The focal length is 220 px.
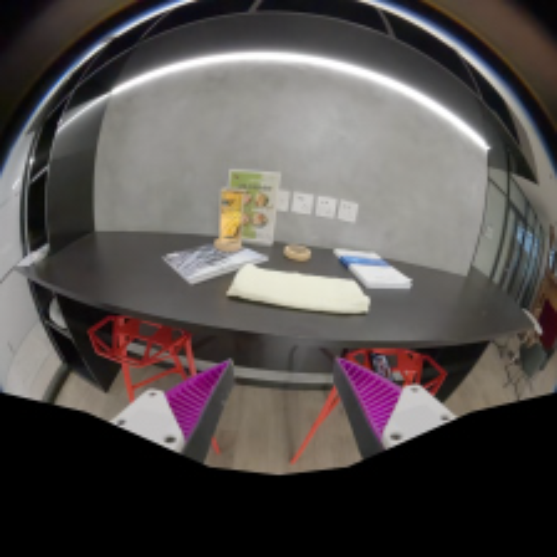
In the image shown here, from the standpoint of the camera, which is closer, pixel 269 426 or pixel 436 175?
pixel 436 175

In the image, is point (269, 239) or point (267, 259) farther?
point (269, 239)

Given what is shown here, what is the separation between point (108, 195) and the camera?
2.782 ft

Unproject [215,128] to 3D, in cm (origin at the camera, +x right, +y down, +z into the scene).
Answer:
(-27.6, -64.9, 74.7)

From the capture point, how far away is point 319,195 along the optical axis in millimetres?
877

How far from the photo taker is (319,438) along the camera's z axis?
3.467ft

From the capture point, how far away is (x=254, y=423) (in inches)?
44.50

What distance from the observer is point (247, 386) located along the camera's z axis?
1.400 metres

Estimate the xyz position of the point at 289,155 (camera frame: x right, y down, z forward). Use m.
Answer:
(0.045, -0.512, 0.808)

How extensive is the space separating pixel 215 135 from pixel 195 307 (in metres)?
0.747

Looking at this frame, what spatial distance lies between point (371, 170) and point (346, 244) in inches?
14.59

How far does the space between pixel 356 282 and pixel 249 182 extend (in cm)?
56.2

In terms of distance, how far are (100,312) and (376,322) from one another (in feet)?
5.419

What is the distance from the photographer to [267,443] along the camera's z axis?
100.7cm

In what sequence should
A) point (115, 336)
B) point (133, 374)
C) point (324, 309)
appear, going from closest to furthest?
point (324, 309) → point (115, 336) → point (133, 374)

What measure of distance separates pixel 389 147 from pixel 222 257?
0.869m

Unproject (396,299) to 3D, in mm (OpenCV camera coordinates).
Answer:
(373, 69, 616)

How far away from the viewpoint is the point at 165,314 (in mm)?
429

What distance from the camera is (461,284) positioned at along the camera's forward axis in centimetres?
83.8

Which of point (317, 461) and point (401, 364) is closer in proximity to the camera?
point (401, 364)

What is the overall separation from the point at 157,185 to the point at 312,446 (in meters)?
1.660

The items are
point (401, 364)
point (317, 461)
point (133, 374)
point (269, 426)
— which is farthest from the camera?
point (133, 374)

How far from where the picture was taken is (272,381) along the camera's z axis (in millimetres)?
1395
